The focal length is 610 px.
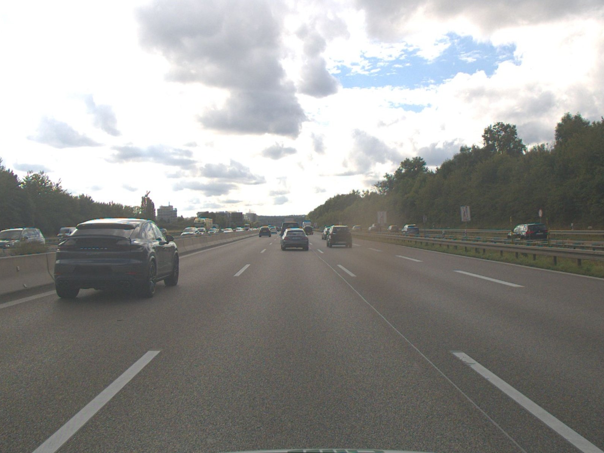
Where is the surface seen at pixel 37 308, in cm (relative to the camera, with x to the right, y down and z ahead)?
(-485, 143, 1121)

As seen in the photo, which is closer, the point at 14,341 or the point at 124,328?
the point at 14,341

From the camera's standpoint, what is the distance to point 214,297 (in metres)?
12.9

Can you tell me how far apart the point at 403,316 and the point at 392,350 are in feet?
9.08

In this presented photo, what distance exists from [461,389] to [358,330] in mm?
3351

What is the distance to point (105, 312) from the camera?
1075 cm

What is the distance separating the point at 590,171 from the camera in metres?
55.4

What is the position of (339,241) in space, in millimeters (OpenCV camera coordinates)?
(2763, 1024, 45441)

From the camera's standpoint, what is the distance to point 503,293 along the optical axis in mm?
13450

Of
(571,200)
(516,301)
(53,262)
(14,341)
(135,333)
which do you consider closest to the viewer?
(14,341)

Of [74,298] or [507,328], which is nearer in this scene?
[507,328]

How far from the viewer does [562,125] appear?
7803cm

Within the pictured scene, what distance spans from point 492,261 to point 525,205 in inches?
1772

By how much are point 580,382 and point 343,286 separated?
9222 millimetres

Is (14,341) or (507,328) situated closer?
(14,341)

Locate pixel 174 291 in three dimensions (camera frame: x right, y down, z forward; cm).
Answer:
(-298, 146, 1423)

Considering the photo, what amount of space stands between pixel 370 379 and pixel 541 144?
241 ft

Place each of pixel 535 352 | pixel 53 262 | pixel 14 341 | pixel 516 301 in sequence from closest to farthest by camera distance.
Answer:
1. pixel 535 352
2. pixel 14 341
3. pixel 53 262
4. pixel 516 301

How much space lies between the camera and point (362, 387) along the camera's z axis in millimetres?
5719

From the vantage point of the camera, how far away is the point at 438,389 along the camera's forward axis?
5.67 m

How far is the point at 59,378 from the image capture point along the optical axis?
612cm

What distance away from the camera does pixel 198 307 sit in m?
11.4

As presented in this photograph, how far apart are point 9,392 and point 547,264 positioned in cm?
2070
